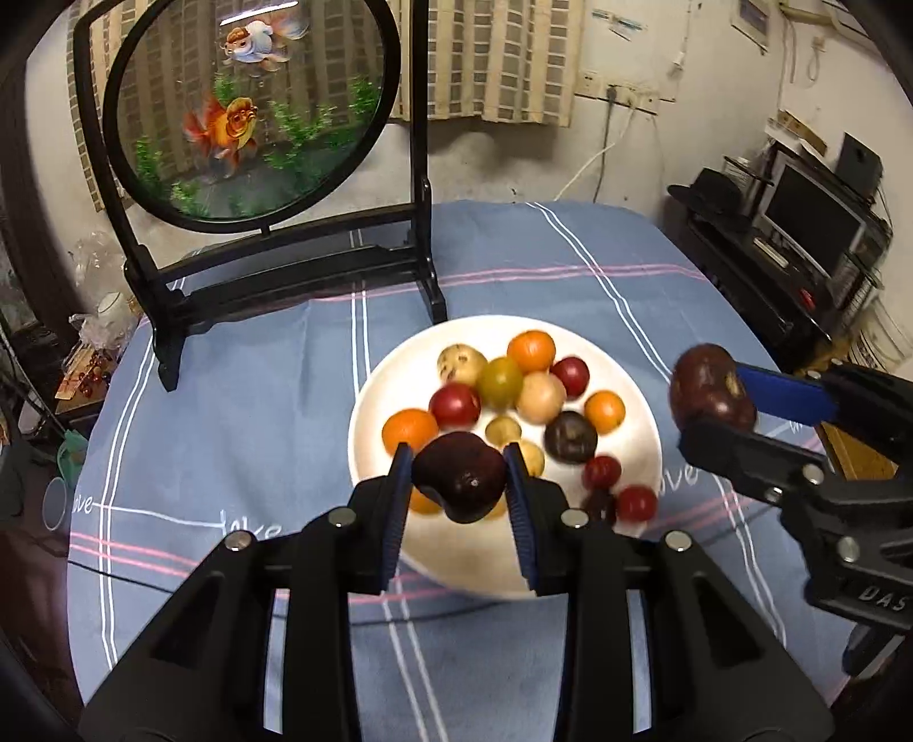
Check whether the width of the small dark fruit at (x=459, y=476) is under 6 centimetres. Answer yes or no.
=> yes
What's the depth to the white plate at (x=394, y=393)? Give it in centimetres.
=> about 30 centimetres
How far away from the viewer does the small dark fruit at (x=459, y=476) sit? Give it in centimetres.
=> about 10 centimetres
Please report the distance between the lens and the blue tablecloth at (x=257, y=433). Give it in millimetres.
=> about 281 millimetres
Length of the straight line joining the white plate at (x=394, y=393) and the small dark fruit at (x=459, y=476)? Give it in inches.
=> about 8 inches
